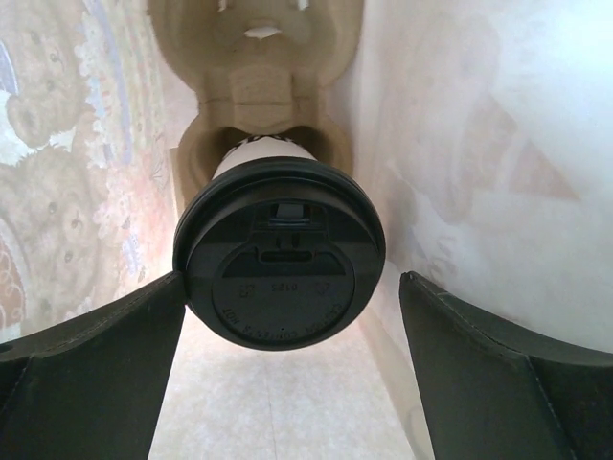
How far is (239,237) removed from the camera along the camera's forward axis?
12.3cm

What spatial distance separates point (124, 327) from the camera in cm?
9.9

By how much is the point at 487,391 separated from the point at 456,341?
0.057ft

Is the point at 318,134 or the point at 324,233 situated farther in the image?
the point at 318,134

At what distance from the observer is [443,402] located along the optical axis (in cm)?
10.4

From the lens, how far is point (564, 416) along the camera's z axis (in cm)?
5.7

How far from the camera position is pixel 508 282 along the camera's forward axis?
10.4 centimetres

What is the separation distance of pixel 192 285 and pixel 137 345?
0.097 ft

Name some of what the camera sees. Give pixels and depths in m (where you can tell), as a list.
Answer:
- paper bag (479, 144)
- takeout coffee (278, 278): 0.131 m
- pulp carrier (254, 86)

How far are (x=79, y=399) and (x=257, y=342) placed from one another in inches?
2.70

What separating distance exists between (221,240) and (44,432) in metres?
0.067

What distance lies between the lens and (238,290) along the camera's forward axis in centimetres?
13.1

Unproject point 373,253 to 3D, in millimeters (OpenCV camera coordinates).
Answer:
(22, 7, 132)

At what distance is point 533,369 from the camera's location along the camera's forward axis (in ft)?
0.205

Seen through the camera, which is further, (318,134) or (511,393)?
(318,134)

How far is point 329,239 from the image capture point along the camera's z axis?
0.127 meters

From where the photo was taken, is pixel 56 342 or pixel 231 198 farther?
pixel 231 198

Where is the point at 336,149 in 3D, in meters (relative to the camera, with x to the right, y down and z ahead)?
(0.014, -0.044, 0.194)
